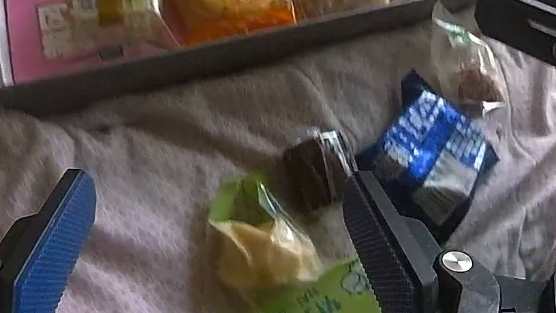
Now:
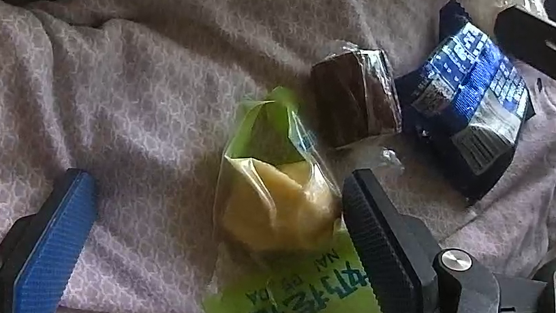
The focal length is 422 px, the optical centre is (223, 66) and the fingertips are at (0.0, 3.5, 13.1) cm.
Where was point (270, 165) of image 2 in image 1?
[245, 224]
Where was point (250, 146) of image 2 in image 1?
[233, 214]
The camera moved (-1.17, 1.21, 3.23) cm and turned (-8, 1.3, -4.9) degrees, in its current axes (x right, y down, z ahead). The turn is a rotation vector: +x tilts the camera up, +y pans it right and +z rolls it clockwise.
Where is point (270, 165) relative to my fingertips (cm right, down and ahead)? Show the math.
Same point in image 1: (245, 224)
Lens distortion: small
Corrected for the turn = (245, 224) rotated by (8, -1.3, 4.9) degrees = (224, 161)
Parallax in x = 224 - 270 = -46 px
Pixels from centre = 224 - 223 = 1 px
Depth = (focal length × move right - pixels from centre × move ahead) / parallax = (422 × (-1.17) - 1 × 3.23) / (-46) = (-493.74 - 3.23) / (-46) = -496.97 / (-46) = 10.8 cm
Right of the camera = (x - centre x) × depth / focal length = (270 - 223) × 10.8 / 422 = 1.2 cm
Down from the camera = (y - centre y) × depth / focal length = (165 - 66) × 10.8 / 422 = 2.5 cm
From the fingertips = (right, down, depth) - fingertips = (1.2, 2.5, 10.8) - (0.0, 3.5, 13.1) = (1.2, -1.0, -2.3) cm
If I closed now, would that point be between the fingertips? maybe
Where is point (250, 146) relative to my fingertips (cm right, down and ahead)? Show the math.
Same point in image 1: (233, 214)
Lens distortion: small
Corrected for the turn = (233, 214) rotated by (8, -1.3, 4.9) degrees = (213, 150)
Parallax in x = 213 - 250 = -37 px
Pixels from centre = 213 - 223 = -10 px
Depth = (focal length × move right - pixels from centre × move ahead) / parallax = (422 × (-1.17) - (-10) × 3.23) / (-37) = (-493.74 - (-32.3)) / (-37) = -461.44 / (-37) = 12.5 cm
Right of the camera = (x - centre x) × depth / focal length = (250 - 223) × 12.5 / 422 = 0.8 cm
Down from the camera = (y - centre y) × depth / focal length = (146 - 66) × 12.5 / 422 = 2.4 cm
From the fingertips = (right, down, depth) - fingertips = (0.8, 2.4, 12.5) - (0.0, 3.5, 13.1) = (0.8, -1.1, -0.6) cm
If I closed now, would that point be between the fingertips? maybe
